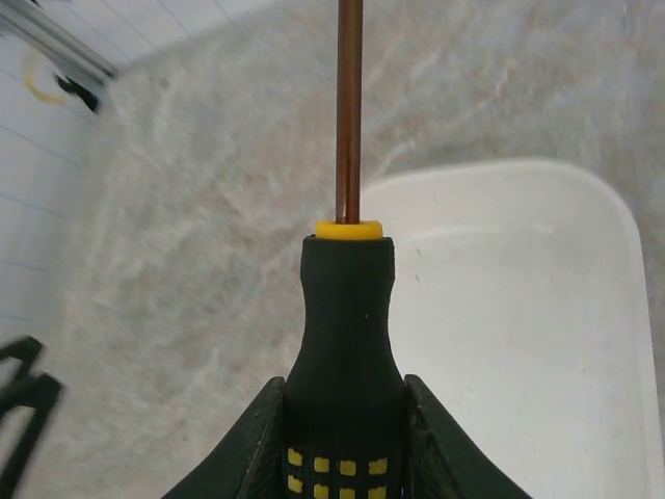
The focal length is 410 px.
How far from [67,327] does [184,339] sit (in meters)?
0.201

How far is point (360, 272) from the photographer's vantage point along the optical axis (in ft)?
0.253

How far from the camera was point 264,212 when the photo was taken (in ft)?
1.259

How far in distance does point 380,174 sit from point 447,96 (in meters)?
0.082

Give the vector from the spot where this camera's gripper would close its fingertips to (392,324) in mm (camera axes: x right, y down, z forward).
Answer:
(38, 18, 194)

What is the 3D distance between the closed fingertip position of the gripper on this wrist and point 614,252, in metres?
0.188

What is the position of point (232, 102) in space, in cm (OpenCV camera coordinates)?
(-11.8, -16.8, 46.0)

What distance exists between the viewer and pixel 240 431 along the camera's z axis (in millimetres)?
67

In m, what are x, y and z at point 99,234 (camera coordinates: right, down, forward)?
(-0.297, -0.020, 0.506)

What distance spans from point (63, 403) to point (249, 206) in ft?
0.991

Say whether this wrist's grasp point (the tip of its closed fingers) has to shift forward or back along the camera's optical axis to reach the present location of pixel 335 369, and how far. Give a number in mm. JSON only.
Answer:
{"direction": "back", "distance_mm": 20}

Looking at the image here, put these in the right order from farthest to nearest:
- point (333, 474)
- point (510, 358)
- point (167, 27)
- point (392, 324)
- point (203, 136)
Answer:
point (167, 27) → point (203, 136) → point (392, 324) → point (510, 358) → point (333, 474)

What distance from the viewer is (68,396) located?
438 millimetres

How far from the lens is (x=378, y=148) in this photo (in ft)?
1.130

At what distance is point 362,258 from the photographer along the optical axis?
0.253ft

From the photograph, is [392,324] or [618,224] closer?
[618,224]

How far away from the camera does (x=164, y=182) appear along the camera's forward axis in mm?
473

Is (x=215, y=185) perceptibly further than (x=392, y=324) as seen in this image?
Yes

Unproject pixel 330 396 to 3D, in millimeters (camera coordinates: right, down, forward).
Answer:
(-1, 27, 74)

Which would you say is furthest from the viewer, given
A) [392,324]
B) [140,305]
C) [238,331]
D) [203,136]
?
[203,136]

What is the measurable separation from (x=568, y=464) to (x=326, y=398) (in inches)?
8.38

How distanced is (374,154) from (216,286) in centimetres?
19.0

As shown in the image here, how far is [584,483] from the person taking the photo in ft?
0.699

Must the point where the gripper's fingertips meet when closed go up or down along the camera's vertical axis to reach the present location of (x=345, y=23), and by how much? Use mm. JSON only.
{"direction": "up", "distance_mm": 85}

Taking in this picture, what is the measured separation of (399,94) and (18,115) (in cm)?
54.9

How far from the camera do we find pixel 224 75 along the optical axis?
0.482m

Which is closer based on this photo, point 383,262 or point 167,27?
point 383,262
